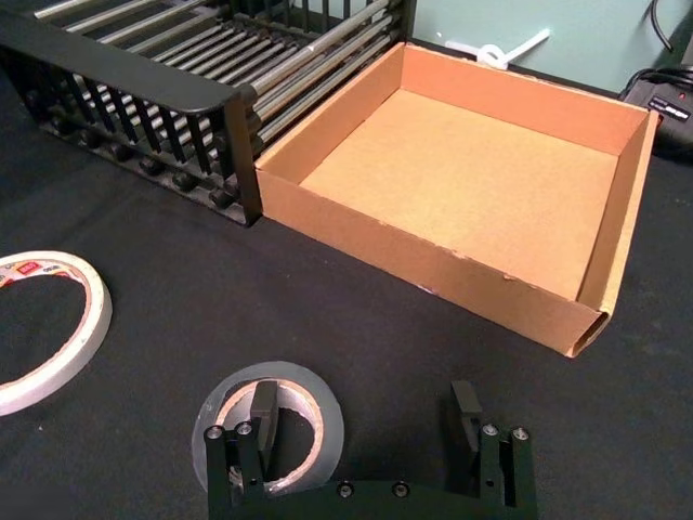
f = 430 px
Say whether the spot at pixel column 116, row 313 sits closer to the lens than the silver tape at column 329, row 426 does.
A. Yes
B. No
B
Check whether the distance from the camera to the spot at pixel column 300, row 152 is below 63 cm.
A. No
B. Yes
B
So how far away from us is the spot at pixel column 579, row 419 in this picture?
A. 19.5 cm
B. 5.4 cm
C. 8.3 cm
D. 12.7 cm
A
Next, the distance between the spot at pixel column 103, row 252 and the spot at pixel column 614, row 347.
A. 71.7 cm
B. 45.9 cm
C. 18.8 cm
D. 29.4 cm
D
